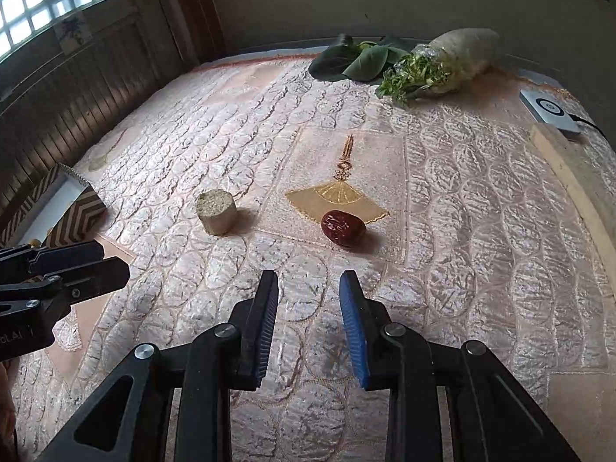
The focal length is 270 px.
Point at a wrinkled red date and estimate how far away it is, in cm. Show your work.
Location: (342, 229)
Edges: (322, 218), (362, 238)
Size in pixels = sqrt((362 - 322)^2 + (238 - 218)^2) = 45 px
Physical size ≈ 2.8 cm
Distance from the camera = focal length * physical size / size in pixels = 270 * 2.8 / 45 = 16.8 cm
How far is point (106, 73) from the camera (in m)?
0.419
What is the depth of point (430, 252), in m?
0.149
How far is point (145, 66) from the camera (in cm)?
50.7
